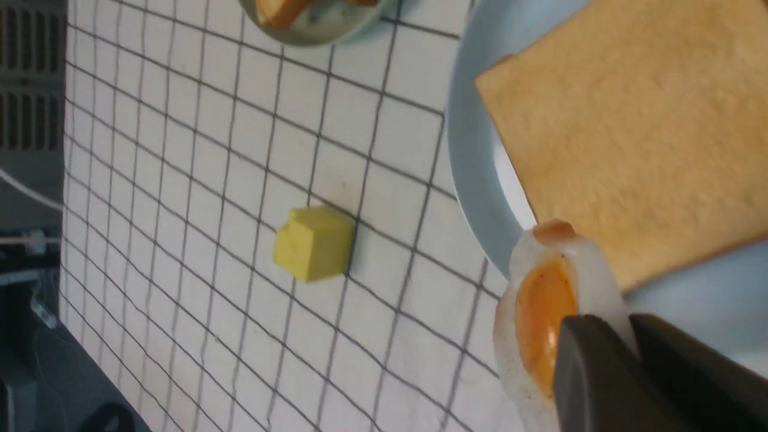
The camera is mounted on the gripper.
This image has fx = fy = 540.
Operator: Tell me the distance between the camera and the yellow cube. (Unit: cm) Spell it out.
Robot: thirty-four centimetres
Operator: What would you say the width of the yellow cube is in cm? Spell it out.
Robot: five centimetres
